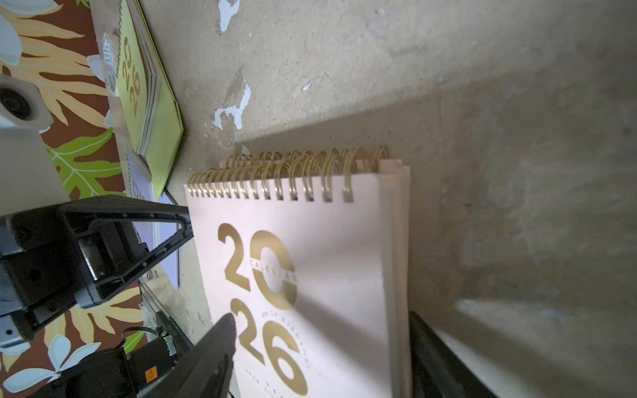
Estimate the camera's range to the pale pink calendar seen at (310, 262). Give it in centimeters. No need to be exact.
About 9 centimeters.

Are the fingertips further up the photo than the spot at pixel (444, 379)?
Yes.

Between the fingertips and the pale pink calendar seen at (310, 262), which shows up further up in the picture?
In the picture, the pale pink calendar seen at (310, 262) appears further up.

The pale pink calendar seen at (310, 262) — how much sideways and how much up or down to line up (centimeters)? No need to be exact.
Shift it 0 centimeters left and 3 centimeters up.

